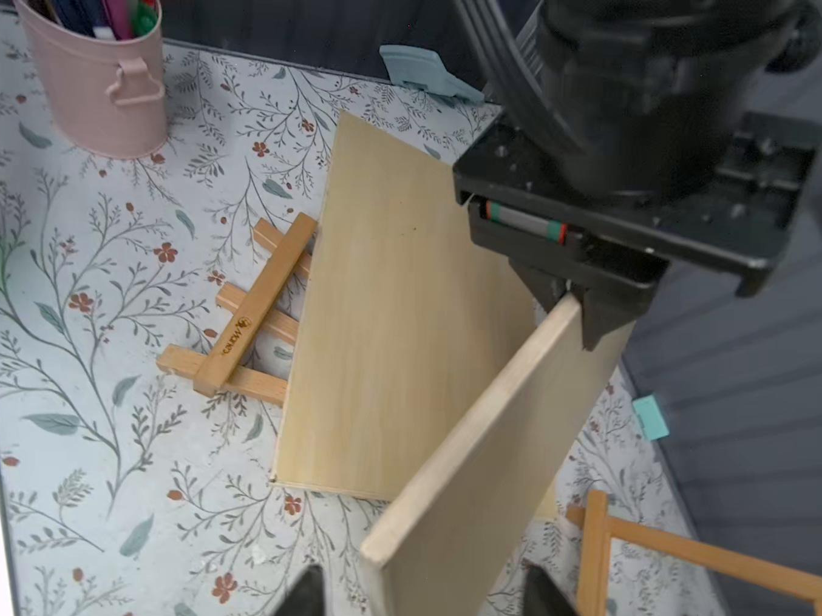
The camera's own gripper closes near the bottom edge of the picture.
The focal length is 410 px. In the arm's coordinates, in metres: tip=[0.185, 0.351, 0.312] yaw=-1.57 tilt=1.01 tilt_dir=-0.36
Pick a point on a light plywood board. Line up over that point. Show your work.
Light plywood board: pixel (400, 316)
Spot straight below the gripper: (252, 575)
Offset right in the picture ≈ 0.100 m
Offset up in the picture ≈ 0.233 m
Picture right, in the arm's axes = (cos(yaw), sin(yaw)) = (cos(-1.57), sin(-1.57)) = (0.001, -1.000)
Picture up, in the arm's axes = (-sin(yaw), cos(yaw)) = (1.000, 0.001)
Move = offset right * picture right + offset up * picture up = 0.100 * (0.001, -1.000) + 0.233 * (1.000, 0.001) = (0.233, -0.100) m
New position = tip + move = (0.185, 0.351) + (0.233, -0.100) = (0.418, 0.251) m
Distance to move = sqrt(0.233^2 + (-0.100)^2) = 0.254 m
Lined up before the move (within 0.02 m)? 0.254 >= 0.02, so no
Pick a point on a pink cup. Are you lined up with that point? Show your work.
Pink cup: pixel (97, 94)
Spot straight below the gripper: (252, 575)
Offset right in the picture ≈ -0.188 m
Offset up in the picture ≈ 0.323 m
Picture right, in the arm's axes = (cos(yaw), sin(yaw)) = (cos(-1.57), sin(-1.57)) = (0.001, -1.000)
Picture up, in the arm's axes = (-sin(yaw), cos(yaw)) = (1.000, 0.001)
Move = offset right * picture right + offset up * picture up = -0.188 * (0.001, -1.000) + 0.323 * (1.000, 0.001) = (0.323, 0.188) m
New position = tip + move = (0.185, 0.351) + (0.323, 0.188) = (0.508, 0.539) m
Distance to move = sqrt(0.323^2 + 0.188^2) = 0.374 m
Lined up (within 0.02 m)? 0.374 >= 0.02, so no
